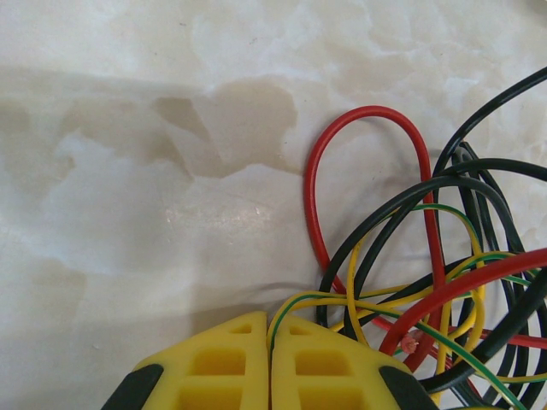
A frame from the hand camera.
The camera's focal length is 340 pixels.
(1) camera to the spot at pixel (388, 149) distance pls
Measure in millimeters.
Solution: 117 mm
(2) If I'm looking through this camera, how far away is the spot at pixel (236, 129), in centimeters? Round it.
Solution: 9 cm
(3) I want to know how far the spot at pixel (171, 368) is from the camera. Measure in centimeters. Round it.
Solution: 6 cm
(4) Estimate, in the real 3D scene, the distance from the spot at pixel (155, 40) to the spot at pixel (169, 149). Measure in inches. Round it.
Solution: 1 in
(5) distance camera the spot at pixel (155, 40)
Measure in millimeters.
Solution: 81 mm
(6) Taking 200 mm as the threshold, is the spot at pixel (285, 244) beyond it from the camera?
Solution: no
